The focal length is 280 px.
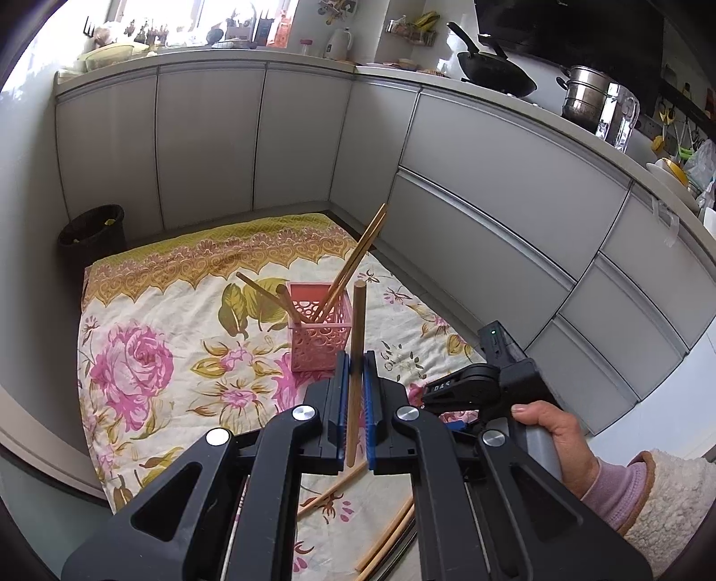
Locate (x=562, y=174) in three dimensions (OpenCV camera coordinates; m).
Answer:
(0.527, -0.306, 0.517)

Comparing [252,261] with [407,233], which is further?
[407,233]

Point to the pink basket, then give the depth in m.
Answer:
(319, 330), 0.311 m

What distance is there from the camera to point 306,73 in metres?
0.817

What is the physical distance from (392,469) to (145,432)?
1.096 ft

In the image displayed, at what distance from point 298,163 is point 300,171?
1.96 inches

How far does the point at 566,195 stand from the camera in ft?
1.737

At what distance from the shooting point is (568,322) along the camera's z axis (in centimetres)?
61.6

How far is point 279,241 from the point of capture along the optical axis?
0.572m

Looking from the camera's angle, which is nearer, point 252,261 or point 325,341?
point 325,341

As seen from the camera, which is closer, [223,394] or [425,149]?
[223,394]

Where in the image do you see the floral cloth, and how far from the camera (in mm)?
(148, 322), 337 mm

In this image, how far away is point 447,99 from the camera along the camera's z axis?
0.687 metres

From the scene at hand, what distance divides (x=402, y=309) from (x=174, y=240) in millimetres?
495

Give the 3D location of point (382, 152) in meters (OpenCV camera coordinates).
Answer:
(0.096, -0.546, 0.977)

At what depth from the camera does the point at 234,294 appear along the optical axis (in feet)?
1.421

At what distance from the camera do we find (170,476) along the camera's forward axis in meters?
0.046

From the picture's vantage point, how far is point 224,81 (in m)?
0.662

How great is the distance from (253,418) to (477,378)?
25.5 cm
